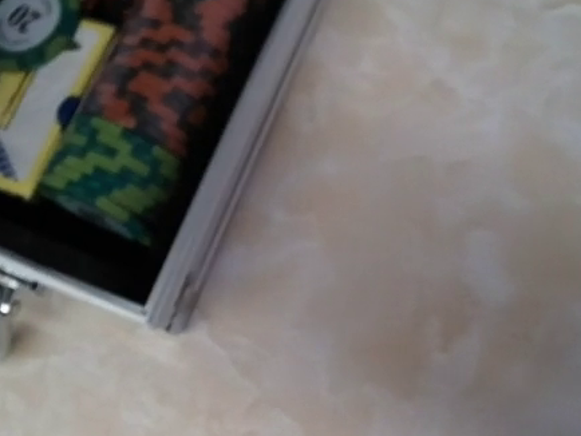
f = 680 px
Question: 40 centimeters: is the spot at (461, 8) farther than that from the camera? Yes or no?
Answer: No.

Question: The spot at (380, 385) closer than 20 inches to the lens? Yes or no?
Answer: Yes.

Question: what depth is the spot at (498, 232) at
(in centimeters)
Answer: 21.6 centimeters.

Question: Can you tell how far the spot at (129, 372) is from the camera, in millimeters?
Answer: 215 millimeters.

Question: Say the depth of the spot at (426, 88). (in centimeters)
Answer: 23.1 centimeters.

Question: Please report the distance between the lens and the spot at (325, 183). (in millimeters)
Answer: 226 millimeters.

